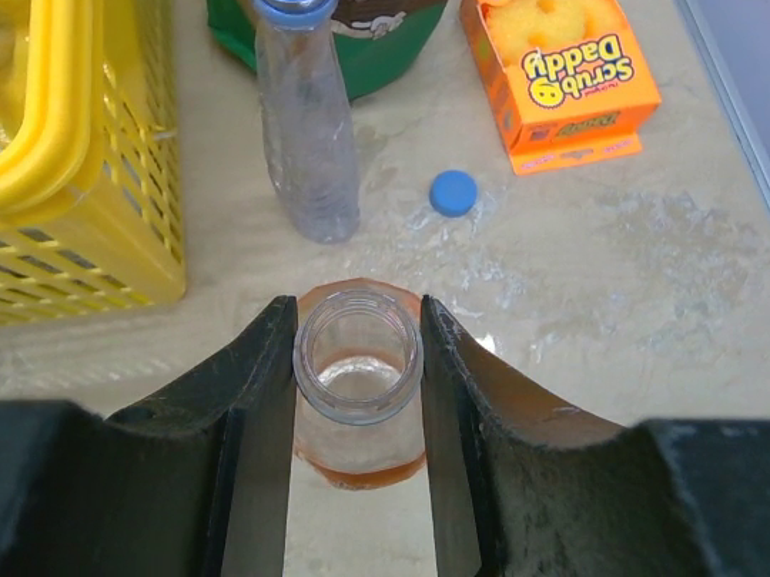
**In the real world, how wide is the small round blue plastic cap at x=454, y=191 (cm)? No need to be exact. Number only.**
3

**the depth at the small round blue plastic cap at x=454, y=191 (cm)? No need to be exact. Number only.**
39

